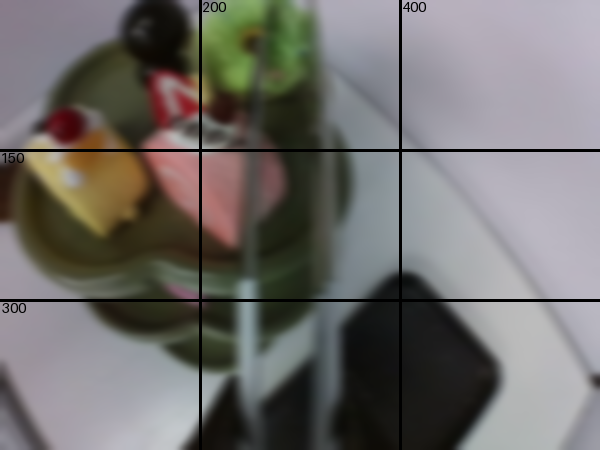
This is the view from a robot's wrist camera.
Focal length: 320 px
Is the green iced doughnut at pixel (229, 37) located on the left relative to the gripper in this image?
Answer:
Yes
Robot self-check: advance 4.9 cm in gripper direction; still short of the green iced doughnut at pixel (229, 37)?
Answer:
Yes
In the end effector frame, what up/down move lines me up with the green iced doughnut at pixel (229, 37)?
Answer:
10.9 cm up
